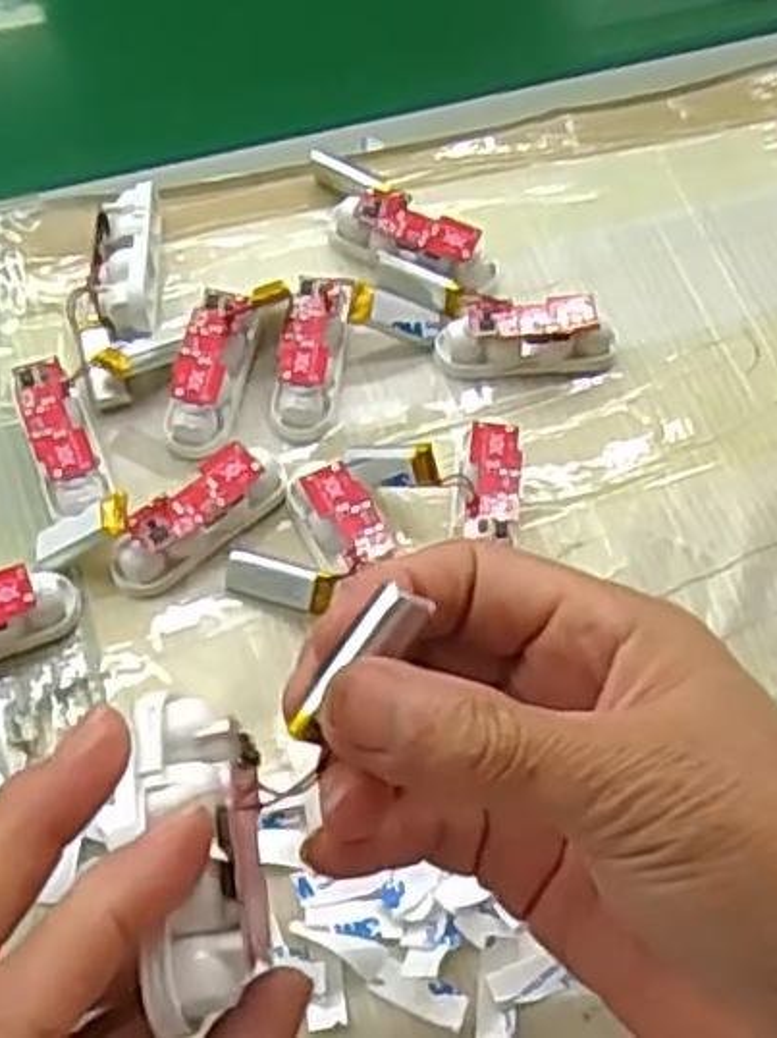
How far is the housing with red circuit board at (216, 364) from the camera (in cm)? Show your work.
Edge pixels: (231, 292), (185, 459)
True size ≈ 5.7 cm
Apparent size = √((231 - 185)² + (459 - 292)²) = 173 px
Focal length ≈ 1170 px
Distance from the camera = focal length × true size / apparent size = 1170 × 5.7 / 173 = 38.5 cm
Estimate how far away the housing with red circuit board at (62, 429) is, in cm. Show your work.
Edge pixels: (33, 361), (83, 513)
True size ≈ 5.1 cm
Apparent size = √((83 - 33)² + (513 - 361)²) = 160 px
Distance from the camera = focal length × true size / apparent size = 1170 × 5.1 / 160 = 37.3 cm
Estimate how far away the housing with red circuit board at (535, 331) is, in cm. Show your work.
Edge pixels: (433, 342), (613, 334)
True size ≈ 6.2 cm
Apparent size = √((613 - 433)² + (342 - 334)²) = 180 px
Distance from the camera = focal length × true size / apparent size = 1170 × 6.2 / 180 = 40.3 cm
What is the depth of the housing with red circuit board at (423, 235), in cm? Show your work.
Edge pixels: (329, 226), (495, 265)
True size ≈ 6.0 cm
Apparent size = √((495 - 329)² + (265 - 226)²) = 171 px
Distance from the camera = focal length × true size / apparent size = 1170 × 6.0 / 171 = 41.1 cm
